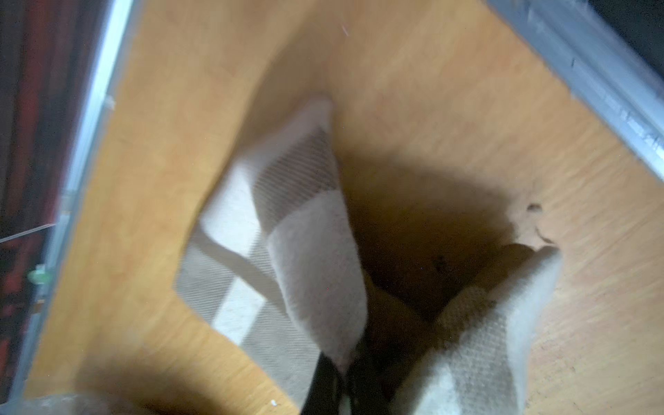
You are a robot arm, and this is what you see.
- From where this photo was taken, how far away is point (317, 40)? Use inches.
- 6.1 inches.
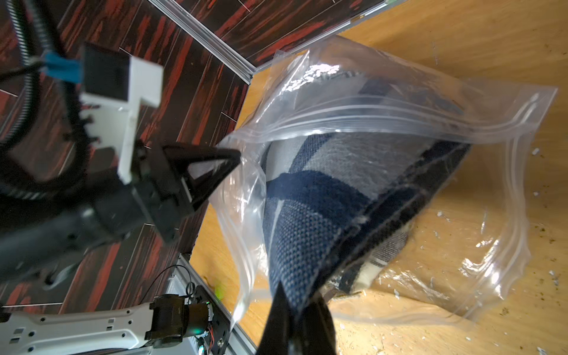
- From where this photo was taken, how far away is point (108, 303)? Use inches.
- 24.9 inches.
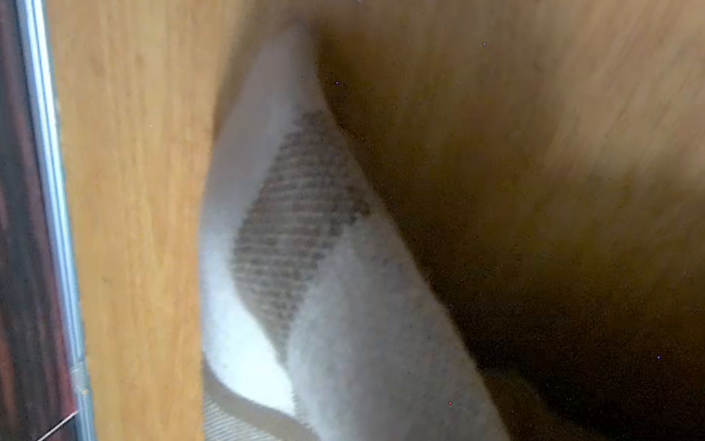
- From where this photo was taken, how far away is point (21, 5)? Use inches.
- 11.4 inches.
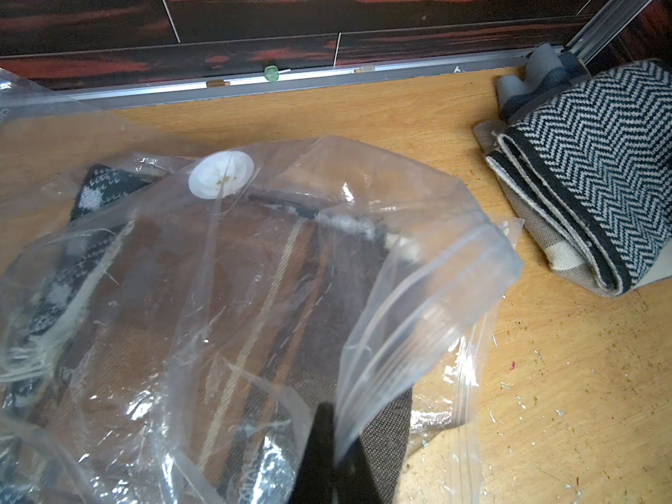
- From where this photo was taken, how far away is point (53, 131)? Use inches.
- 13.6 inches.
